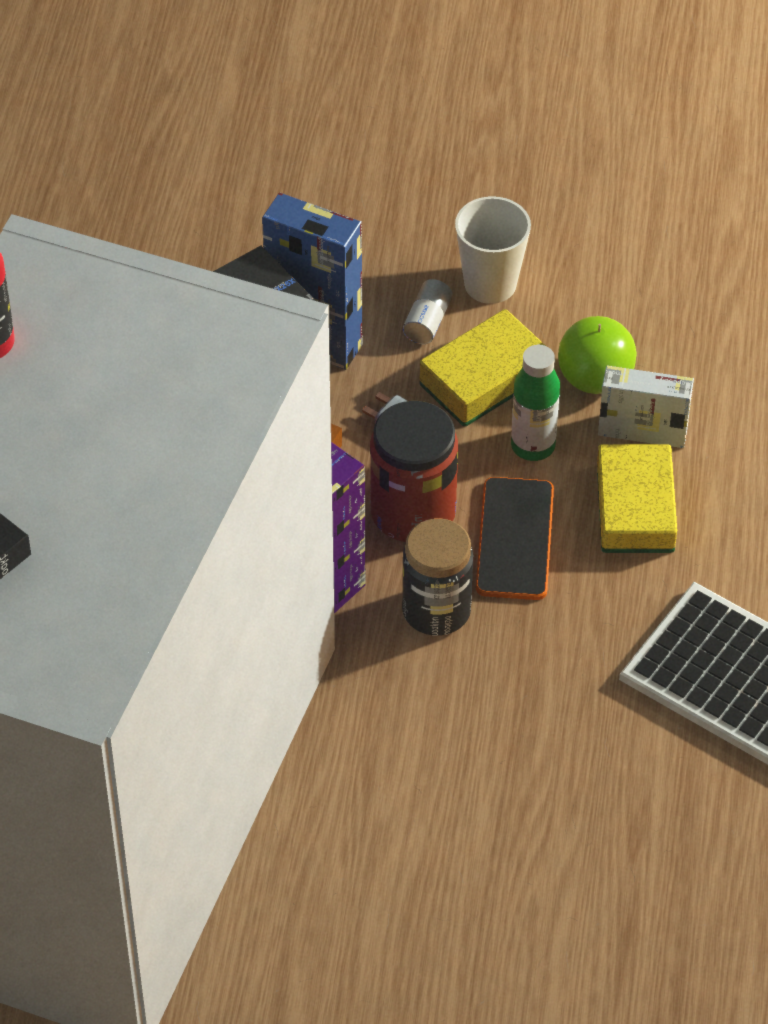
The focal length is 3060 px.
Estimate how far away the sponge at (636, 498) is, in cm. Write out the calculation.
Real span ≈ 7.2 cm
Edge pixels: (599, 498), (674, 498)
Span in pixels = 674 - 599 = 75 px
Depth = focal length · real span / span in pixels = 3060 · 7.2 / 75 = 293.8 cm
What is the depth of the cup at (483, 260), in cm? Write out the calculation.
Real span ≈ 10.7 cm
Edge pixels: (475, 298), (499, 197)
Span in pixels = √((499 - 475)² + (298 - 197)²) = 104 px
Depth = focal length · real span / span in pixels = 3060 · 10.7 / 104 = 314.8 cm
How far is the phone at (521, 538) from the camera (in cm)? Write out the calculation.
Real span ≈ 6.7 cm
Edge pixels: (480, 536), (550, 540)
Span in pixels = √((550 - 480)² + (540 - 536)²) = 70 px
Depth = focal length · real span / span in pixels = 3060 · 6.7 / 70 = 292.9 cm
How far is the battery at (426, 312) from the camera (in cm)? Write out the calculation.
Real span ≈ 6.9 cm
Edge pixels: (414, 341), (441, 281)
Span in pixels = √((441 - 414)² + (341 - 281)²) = 66 px
Depth = focal length · real span / span in pixels = 3060 · 6.9 / 66 = 319.9 cm
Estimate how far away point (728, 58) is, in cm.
335.8
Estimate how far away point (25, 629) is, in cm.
230.7
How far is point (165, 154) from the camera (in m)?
3.268
